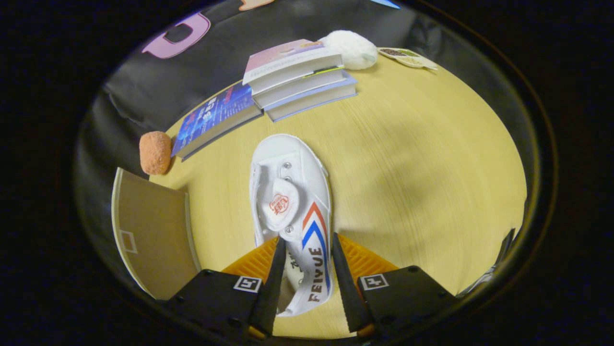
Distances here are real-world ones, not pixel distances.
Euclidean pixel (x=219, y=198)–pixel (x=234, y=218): 5.3 centimetres
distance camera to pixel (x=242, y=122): 27.4 centimetres
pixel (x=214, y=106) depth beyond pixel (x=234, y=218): 8.4 centimetres
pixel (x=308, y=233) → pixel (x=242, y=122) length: 27.0 centimetres
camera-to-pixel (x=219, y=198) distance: 22.3 centimetres
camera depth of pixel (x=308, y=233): 12.3 centimetres
